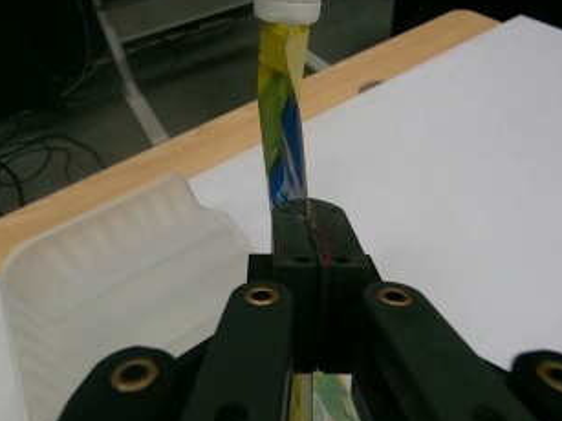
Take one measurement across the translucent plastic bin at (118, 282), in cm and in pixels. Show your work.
Physical span ≈ 14.6 cm
Opposite edges: (12, 350), (233, 224)
Span in pixels = sqrt((233 - 12)^2 + (350 - 224)^2) = 254 px
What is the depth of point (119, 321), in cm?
23.8
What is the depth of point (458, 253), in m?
0.313
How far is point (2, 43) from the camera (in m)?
1.291
